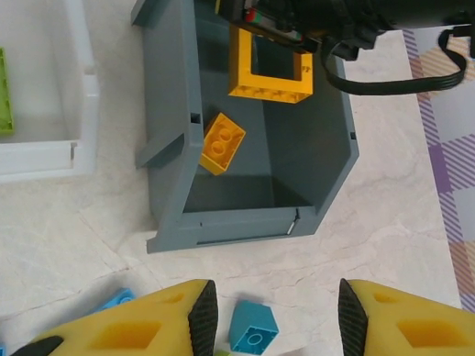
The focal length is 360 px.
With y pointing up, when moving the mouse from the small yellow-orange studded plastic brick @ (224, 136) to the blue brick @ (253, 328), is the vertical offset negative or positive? negative
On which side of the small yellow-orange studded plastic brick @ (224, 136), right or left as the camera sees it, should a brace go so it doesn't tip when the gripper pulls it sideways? right
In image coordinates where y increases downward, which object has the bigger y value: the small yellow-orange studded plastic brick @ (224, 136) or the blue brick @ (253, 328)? the blue brick
